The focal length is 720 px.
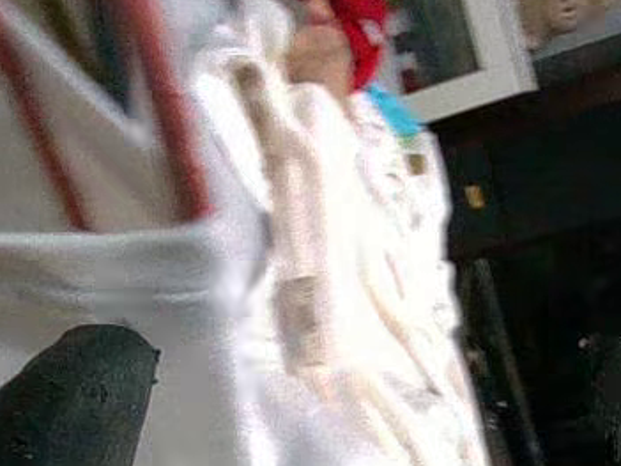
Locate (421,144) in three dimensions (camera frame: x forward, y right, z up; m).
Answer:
(0.721, 0.112, 0.087)

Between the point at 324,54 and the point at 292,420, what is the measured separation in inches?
10.31

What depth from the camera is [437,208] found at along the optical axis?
719 millimetres

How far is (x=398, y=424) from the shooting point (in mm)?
416

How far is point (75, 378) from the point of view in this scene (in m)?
0.078

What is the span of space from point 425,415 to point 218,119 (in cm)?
22.9

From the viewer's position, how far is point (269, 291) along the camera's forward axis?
0.361m

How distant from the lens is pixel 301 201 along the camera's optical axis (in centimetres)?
39.6

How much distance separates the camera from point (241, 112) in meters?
0.367

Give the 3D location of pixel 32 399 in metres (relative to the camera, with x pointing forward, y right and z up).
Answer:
(0.072, -0.028, -0.017)

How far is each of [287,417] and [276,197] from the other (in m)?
0.129

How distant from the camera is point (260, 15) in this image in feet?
1.361

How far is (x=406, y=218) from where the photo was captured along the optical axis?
66.7cm

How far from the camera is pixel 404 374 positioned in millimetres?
489

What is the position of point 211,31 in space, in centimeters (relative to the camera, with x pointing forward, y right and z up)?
(38.7, -5.2, 10.6)
